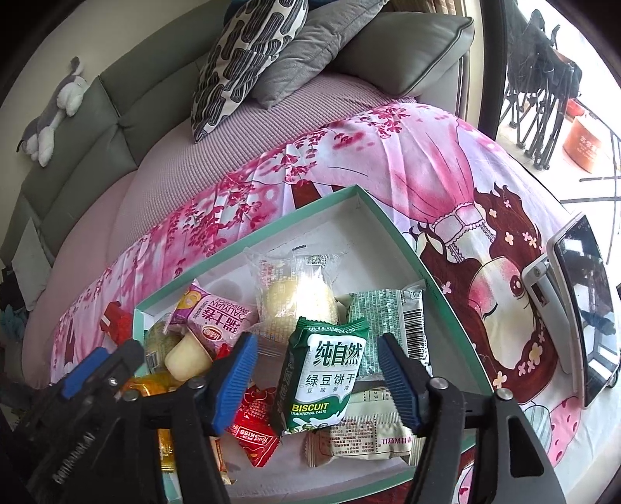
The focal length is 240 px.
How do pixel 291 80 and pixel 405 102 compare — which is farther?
pixel 291 80

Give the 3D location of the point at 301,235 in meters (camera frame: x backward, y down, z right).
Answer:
(-0.233, -0.038, -0.014)

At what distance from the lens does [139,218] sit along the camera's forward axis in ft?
1.239

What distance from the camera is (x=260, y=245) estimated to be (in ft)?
0.748

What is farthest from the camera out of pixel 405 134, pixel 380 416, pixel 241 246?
pixel 405 134

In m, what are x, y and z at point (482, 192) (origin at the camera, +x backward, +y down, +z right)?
(-0.199, -0.087, 0.179)

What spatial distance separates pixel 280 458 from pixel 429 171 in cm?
31.3

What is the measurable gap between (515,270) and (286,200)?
252 millimetres

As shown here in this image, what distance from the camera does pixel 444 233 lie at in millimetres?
192

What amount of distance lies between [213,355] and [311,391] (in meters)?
0.092

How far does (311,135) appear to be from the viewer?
318mm

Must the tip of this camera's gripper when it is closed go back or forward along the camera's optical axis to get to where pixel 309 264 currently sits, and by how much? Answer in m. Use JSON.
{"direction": "forward", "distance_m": 0.035}

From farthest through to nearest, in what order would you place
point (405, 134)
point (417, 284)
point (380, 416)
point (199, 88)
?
point (199, 88)
point (405, 134)
point (417, 284)
point (380, 416)

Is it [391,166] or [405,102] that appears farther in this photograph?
[405,102]

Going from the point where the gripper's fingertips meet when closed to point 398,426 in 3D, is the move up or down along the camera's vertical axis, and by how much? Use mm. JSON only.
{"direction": "down", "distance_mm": 59}

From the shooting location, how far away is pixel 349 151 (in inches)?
10.87

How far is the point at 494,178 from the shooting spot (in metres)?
0.203

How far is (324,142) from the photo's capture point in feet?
0.983

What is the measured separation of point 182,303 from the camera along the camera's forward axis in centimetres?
19.0

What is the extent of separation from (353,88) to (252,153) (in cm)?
25.2

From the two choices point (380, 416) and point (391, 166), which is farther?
point (391, 166)

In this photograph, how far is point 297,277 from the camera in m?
0.160

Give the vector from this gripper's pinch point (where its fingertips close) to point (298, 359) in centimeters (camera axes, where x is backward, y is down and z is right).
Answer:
(1.4, 0.7, -0.9)

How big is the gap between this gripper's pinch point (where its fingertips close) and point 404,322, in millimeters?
57

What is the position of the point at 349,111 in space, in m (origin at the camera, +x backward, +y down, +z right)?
(-0.352, -0.289, 0.062)

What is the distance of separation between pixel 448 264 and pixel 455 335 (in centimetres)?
6.7

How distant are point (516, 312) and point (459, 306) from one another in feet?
0.187
